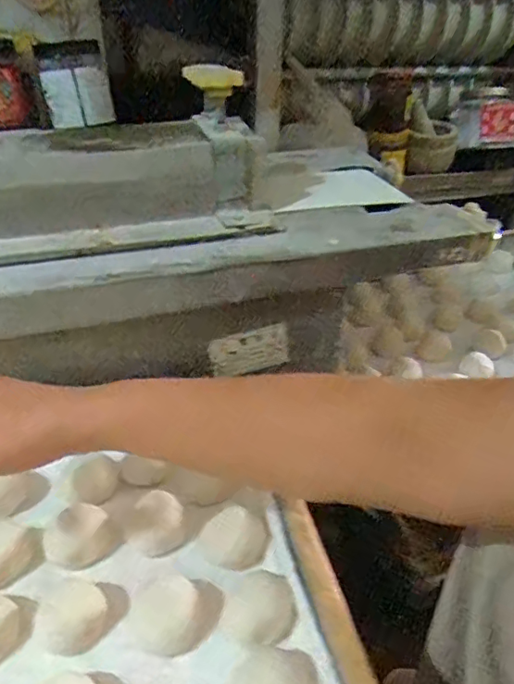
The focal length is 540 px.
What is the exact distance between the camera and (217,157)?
2.101 ft

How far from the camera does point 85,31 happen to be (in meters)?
0.776

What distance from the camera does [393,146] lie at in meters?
1.131

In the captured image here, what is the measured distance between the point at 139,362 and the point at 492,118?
0.911 meters

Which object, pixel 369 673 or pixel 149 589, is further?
pixel 149 589

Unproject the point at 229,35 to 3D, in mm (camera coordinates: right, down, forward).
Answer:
(-44, -493, 888)

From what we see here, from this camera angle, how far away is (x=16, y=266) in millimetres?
560

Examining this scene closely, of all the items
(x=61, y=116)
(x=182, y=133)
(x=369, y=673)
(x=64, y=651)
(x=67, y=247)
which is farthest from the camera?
(x=61, y=116)

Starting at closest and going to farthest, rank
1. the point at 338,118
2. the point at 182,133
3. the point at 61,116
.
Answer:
1. the point at 182,133
2. the point at 61,116
3. the point at 338,118

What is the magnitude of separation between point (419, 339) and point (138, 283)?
51.6 centimetres

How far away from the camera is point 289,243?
1.993 ft

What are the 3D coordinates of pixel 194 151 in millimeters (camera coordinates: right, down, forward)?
(-71, -219, 631)

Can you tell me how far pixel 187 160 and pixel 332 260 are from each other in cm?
20.6

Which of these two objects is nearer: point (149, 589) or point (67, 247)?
point (149, 589)

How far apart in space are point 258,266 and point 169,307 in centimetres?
10.6

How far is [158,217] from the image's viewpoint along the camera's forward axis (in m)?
0.641

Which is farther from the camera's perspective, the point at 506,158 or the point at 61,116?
the point at 506,158

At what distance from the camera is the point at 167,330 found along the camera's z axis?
0.606 m

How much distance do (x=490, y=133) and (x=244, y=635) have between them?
106.3 cm

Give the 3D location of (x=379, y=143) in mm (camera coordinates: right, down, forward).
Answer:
(253, -409, 1121)

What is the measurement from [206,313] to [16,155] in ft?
0.870

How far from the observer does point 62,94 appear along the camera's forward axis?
74.9 centimetres

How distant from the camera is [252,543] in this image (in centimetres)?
47.8
